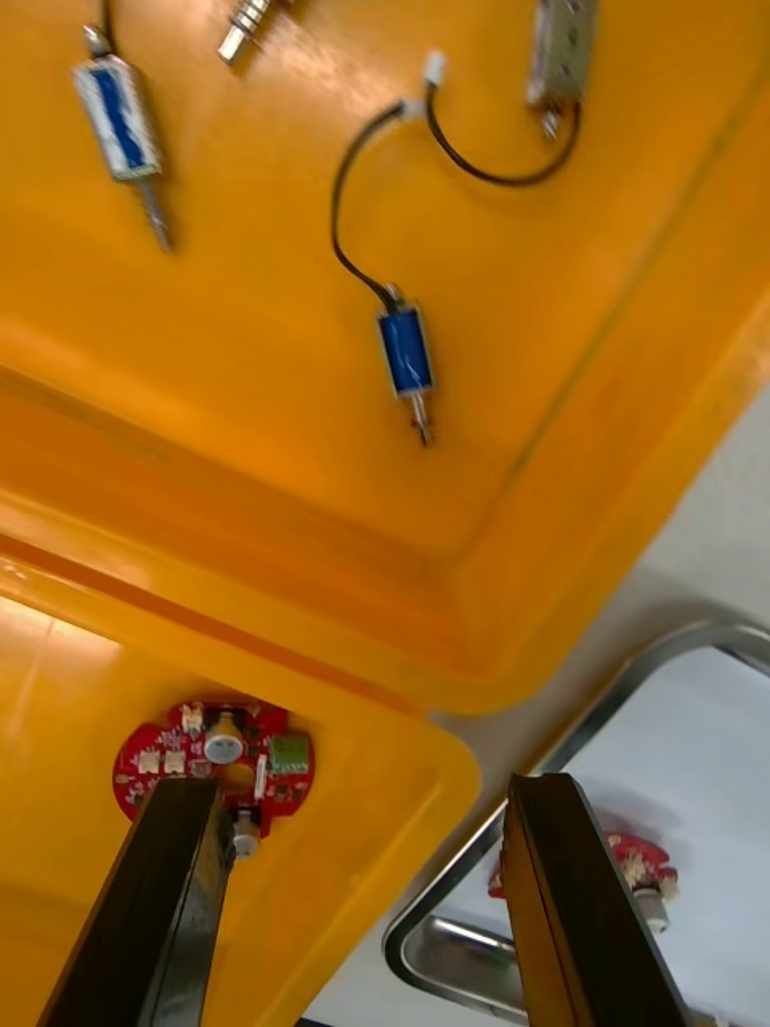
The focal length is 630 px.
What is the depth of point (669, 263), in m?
0.204
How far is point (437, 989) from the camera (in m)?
0.328
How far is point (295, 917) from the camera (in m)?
0.283
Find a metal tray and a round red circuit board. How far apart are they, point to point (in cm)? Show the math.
Metal tray: pixel (417, 947), depth ≈ 32.9 cm
Round red circuit board: pixel (255, 758), depth ≈ 29.0 cm
Offset in the image plane ≈ 14.1 cm
Depth offset = 32.9 − 29.0 = 3.9 cm
Total distance = √(offset in the image plane² + depth offset²) = √(14.1² + 3.9²) = 14.6 cm
